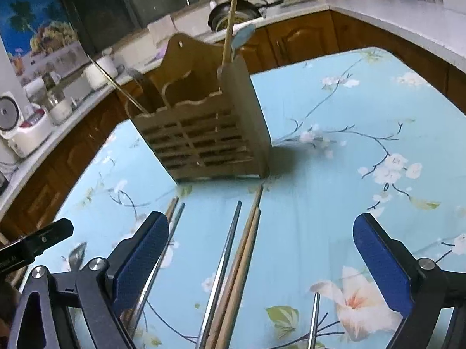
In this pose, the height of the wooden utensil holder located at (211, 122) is 16.0 cm.
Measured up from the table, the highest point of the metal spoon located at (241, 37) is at 15.6 cm.
